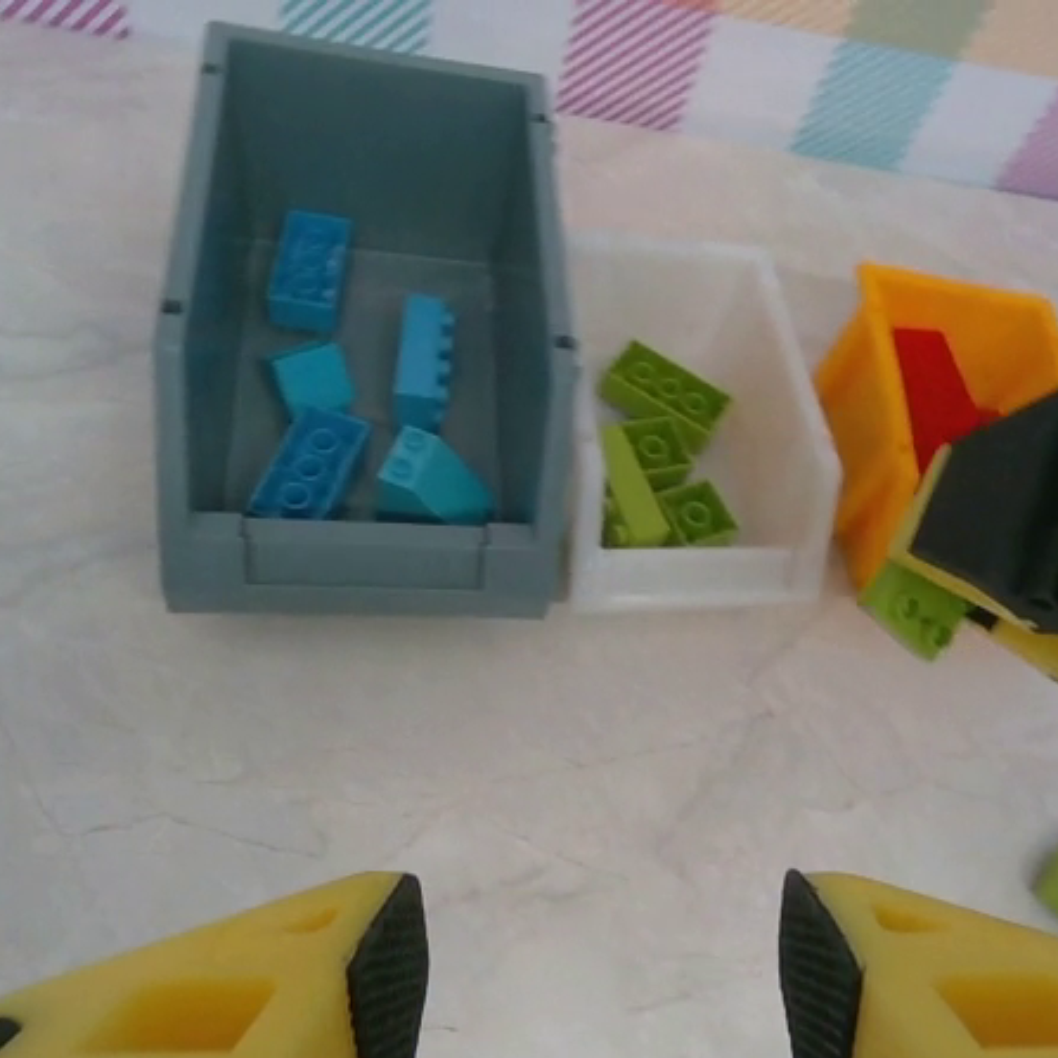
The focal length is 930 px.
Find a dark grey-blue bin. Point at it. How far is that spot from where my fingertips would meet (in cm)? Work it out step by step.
Where the fingertips would meet: pixel (604, 922), depth ≈ 9.3 cm
Dark grey-blue bin: pixel (429, 152), depth ≈ 46.2 cm
Ahead = object depth - fingertip depth = 46.2 - 9.3 = 36.9 cm
Right of the fingertips ≈ -8.4 cm
Down from the fingertips ≈ -24.4 cm
Straight-line distance = √(ahead² + right² + down²) = √(36.9² + (-8.4)² + (-24.4)²) = 45.0 cm
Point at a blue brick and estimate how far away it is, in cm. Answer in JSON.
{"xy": [308, 479], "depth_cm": 41.0}
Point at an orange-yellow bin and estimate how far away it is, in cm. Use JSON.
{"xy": [1007, 344], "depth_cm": 52.2}
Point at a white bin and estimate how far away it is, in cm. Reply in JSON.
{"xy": [701, 306], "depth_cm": 49.2}
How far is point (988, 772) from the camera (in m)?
0.45
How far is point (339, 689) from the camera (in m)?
0.39
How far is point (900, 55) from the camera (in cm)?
61.4
